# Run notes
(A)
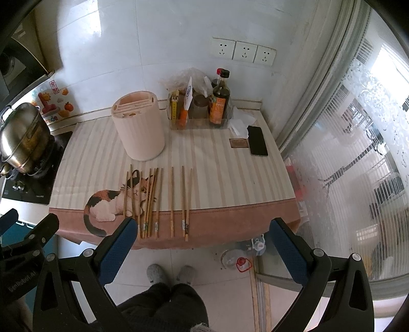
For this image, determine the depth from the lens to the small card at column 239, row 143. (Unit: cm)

63.0

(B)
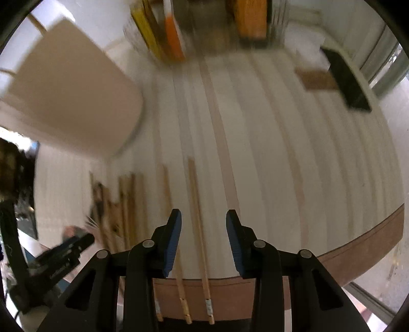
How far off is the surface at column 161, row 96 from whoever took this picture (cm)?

22.6

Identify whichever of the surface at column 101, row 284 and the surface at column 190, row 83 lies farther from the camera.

surface at column 190, row 83

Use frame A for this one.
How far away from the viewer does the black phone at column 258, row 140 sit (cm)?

64.0

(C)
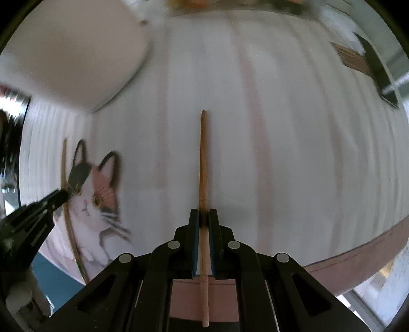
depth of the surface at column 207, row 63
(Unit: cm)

13.5

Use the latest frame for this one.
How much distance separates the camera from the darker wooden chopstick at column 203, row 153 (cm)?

12.9

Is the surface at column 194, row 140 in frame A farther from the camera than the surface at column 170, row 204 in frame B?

Yes

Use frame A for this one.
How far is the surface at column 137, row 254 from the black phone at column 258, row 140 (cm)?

116.8

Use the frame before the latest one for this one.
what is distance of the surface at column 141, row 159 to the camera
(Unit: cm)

21.6

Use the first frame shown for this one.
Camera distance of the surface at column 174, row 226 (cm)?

45.3

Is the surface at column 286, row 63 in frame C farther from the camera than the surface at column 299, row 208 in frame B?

No

